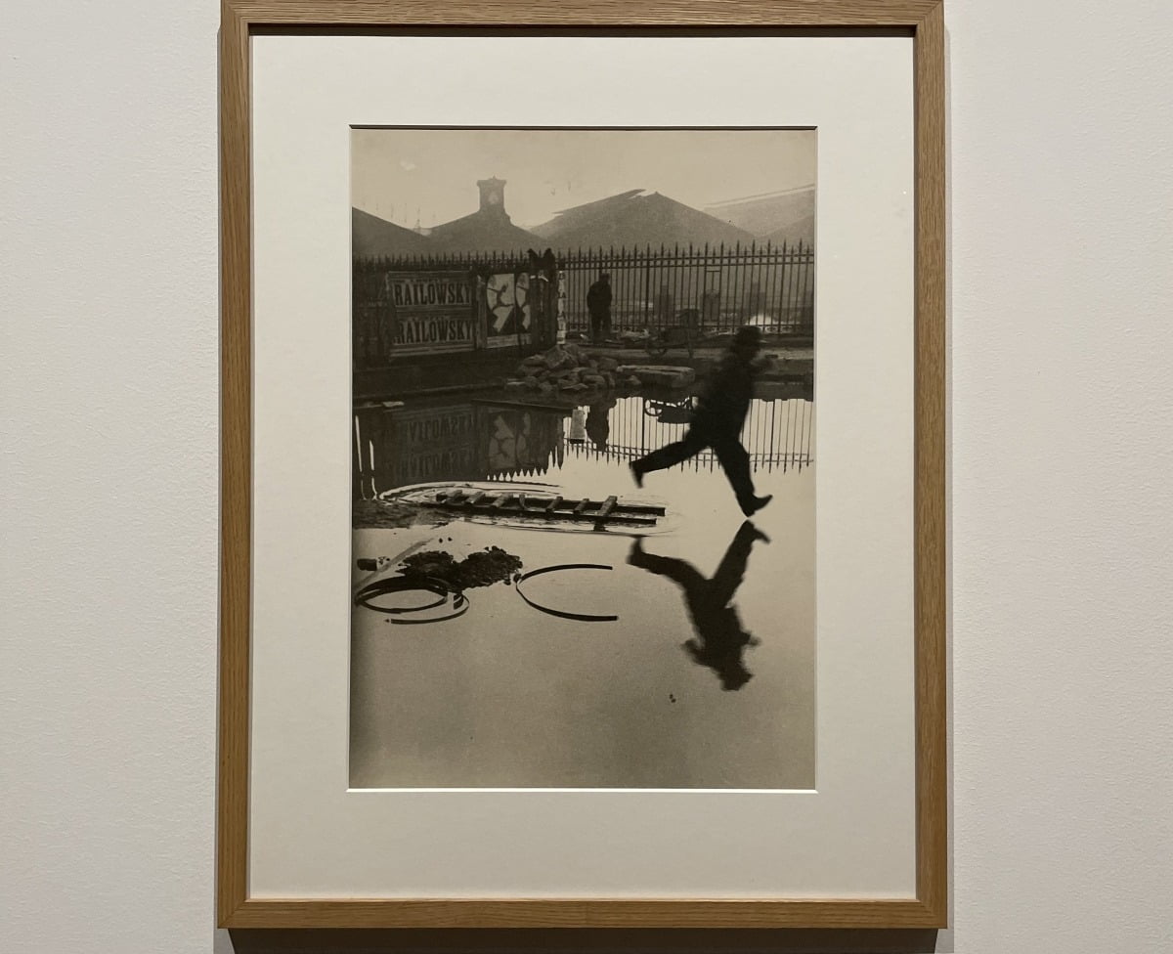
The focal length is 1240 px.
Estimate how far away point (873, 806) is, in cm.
66.5
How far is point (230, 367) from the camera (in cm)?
66.1
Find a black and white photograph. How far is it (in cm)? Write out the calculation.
Pixel: (583, 460)
Edge pixels: (583, 132), (583, 784)
Span in the image = 784 - 132 = 652 px
Physical span ≈ 35.0 cm
Depth = focal length × physical span / span in the image = 1240 × 35.0 / 652 = 66.6 cm
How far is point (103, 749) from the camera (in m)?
0.68
